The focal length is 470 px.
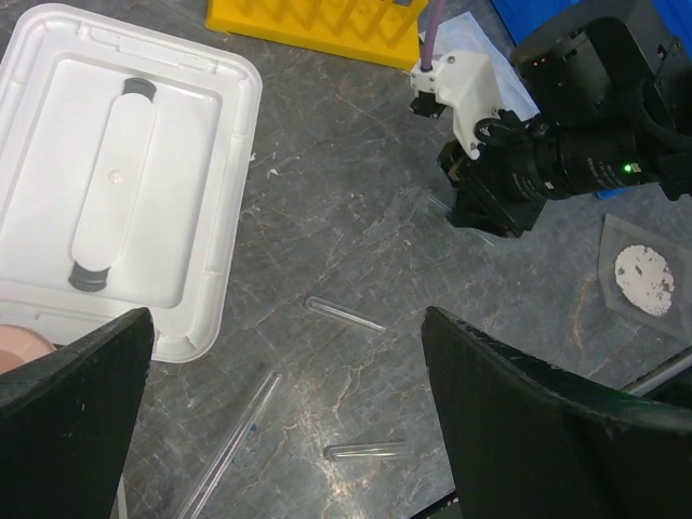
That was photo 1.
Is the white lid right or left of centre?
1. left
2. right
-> 1. left
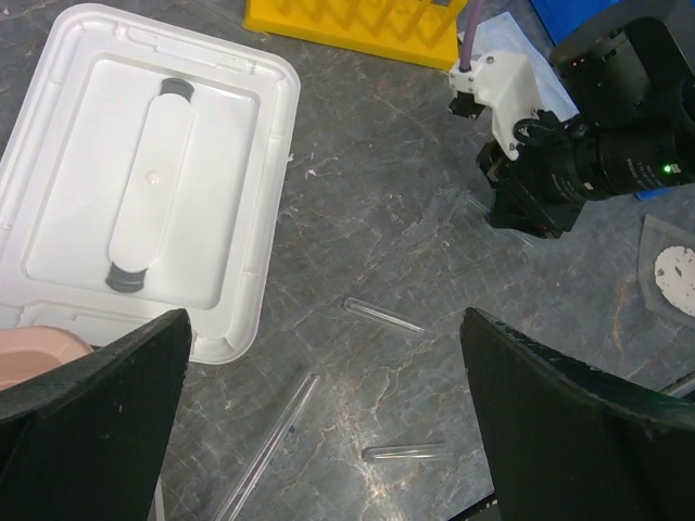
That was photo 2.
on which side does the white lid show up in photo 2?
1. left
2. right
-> 1. left
